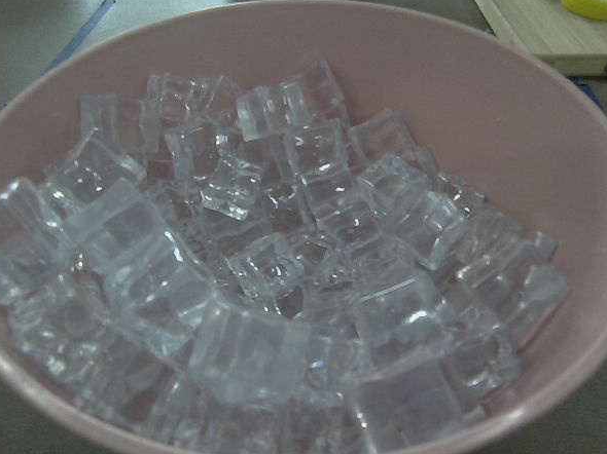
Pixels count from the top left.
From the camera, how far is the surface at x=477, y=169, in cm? It's 21 cm away.
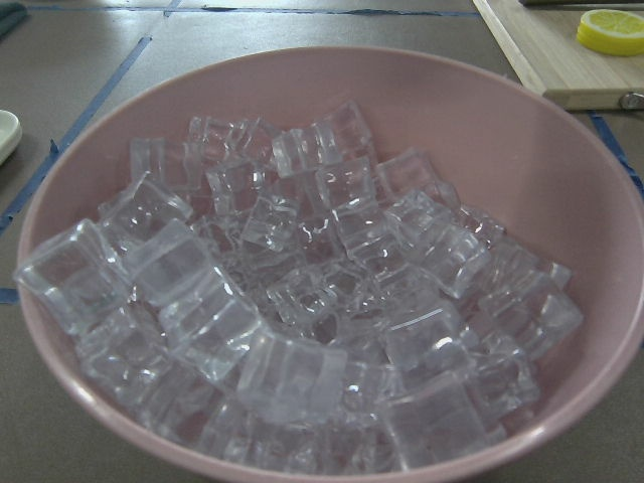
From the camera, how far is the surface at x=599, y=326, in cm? It's 15 cm away.
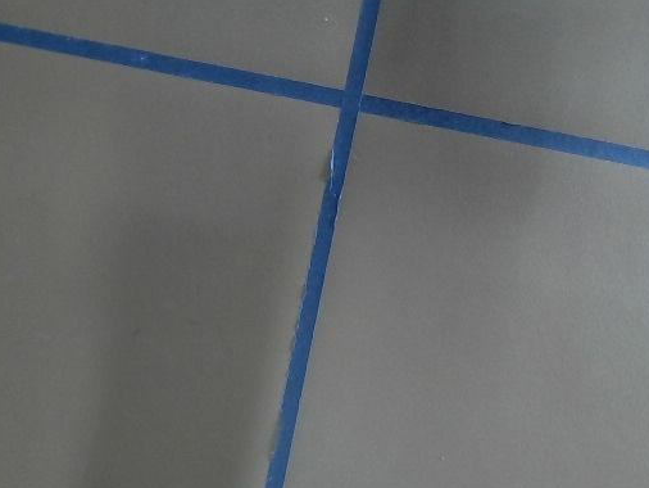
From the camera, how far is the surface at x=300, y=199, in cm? It's 34 cm away.
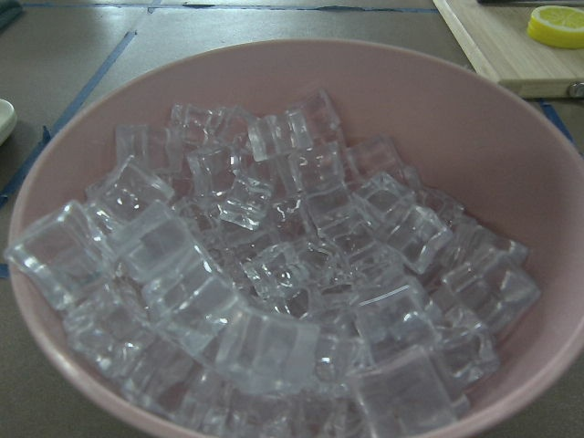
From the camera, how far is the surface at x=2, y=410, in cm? It's 19 cm away.
